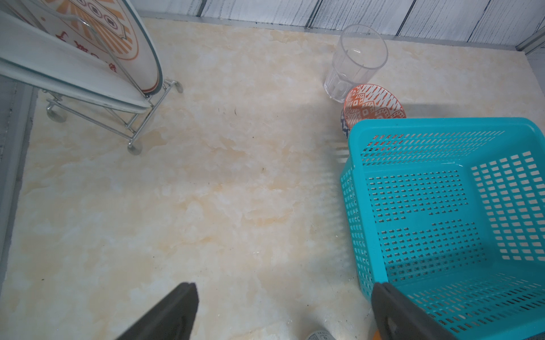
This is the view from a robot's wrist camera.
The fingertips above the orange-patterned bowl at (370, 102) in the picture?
no
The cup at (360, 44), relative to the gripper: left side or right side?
right
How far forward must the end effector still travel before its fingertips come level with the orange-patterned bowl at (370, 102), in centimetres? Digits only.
29.3
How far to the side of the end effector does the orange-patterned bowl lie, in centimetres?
16.2 to the right
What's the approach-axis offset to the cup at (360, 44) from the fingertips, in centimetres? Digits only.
31.9
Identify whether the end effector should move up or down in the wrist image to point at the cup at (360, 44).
up
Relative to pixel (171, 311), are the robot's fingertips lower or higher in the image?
higher
